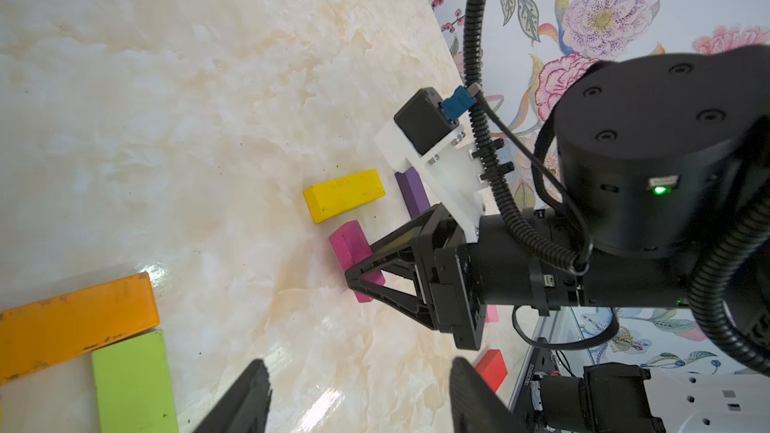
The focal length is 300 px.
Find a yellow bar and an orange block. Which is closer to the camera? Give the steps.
Yellow bar: pixel (339, 195), depth ~ 28.0 cm
Orange block: pixel (44, 336), depth ~ 13.6 cm
Compare the depths: 13.6 < 28.0
Closer: orange block
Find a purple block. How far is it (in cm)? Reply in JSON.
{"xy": [408, 195], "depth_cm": 36.4}
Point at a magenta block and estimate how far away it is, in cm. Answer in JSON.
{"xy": [348, 242], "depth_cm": 25.1}
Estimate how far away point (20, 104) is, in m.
0.16
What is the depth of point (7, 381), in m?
0.13
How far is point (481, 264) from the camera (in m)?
0.19
